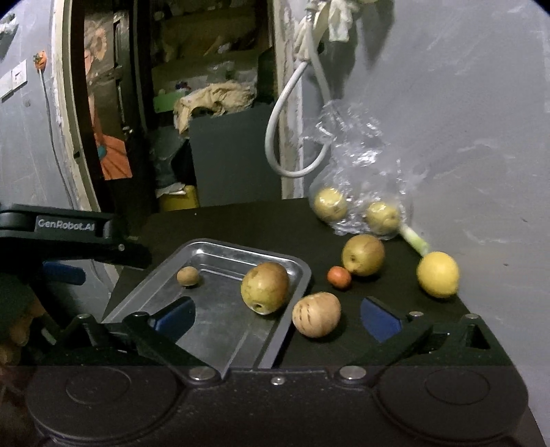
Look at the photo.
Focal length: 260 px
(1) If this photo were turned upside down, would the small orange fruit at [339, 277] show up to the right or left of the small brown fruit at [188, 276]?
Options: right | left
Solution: left
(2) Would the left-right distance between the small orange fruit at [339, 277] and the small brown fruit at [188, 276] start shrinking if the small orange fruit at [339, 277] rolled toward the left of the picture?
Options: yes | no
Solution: yes
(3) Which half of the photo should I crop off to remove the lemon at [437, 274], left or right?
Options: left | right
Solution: right
